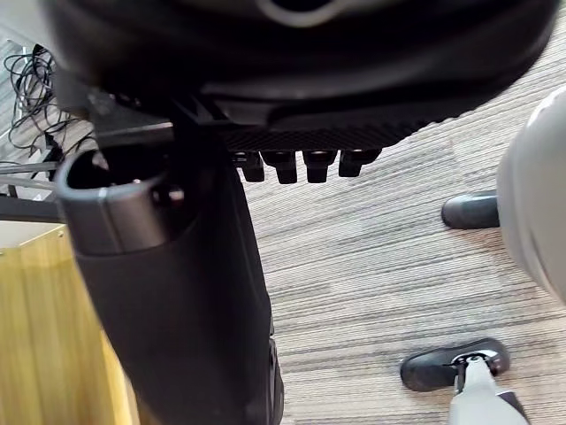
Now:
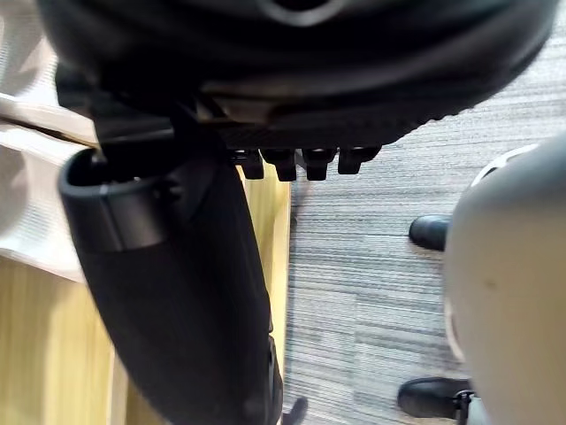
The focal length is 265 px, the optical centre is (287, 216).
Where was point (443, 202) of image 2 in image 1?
[316, 229]
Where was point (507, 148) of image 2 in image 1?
hidden
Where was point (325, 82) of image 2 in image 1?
on the gripper
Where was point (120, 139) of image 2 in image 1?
on the gripper
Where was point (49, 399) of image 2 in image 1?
out of view
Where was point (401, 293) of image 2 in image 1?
[306, 316]
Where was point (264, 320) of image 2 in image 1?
on the gripper
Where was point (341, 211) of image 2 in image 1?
hidden
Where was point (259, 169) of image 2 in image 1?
on the gripper
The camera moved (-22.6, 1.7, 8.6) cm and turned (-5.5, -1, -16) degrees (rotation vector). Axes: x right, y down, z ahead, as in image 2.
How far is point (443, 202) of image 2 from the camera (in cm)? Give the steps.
In image 1: (316, 229)
Lens distortion: small
Corrected for the turn = (316, 229) rotated by (5.5, 1, 16) degrees = (319, 212)
Disparity in x = 319 - 443 = -124 px
Pixels from centre = 319 - 287 = 32 px
Depth = (focal length · move right - pixels from centre · move ahead) / disparity = (265 · (-22.6) - 32 · 8.6) / (-124) = (-5989 - 275.2) / (-124) = -6264.2 / (-124) = 50.5 cm
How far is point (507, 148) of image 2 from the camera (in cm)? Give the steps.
In image 1: hidden, so can't triangulate
Estimated depth ≈ 47.8 cm
